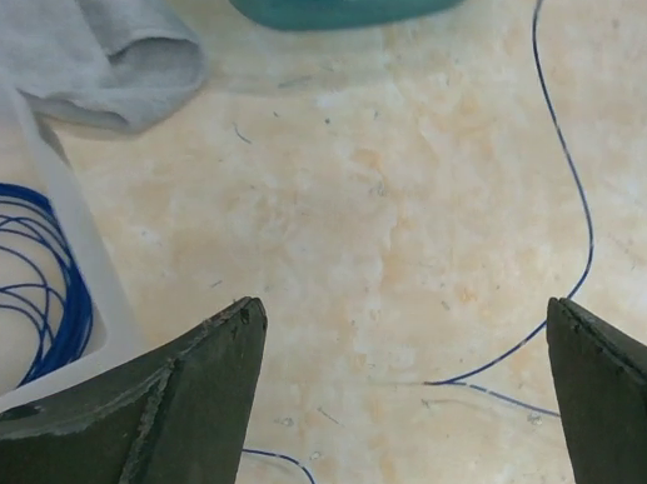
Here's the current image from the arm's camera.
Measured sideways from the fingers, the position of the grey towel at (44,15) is 0.23 m left.
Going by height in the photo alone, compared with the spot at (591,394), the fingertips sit higher.
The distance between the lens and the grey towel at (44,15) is 0.33 m.
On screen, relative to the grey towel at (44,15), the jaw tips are lower.
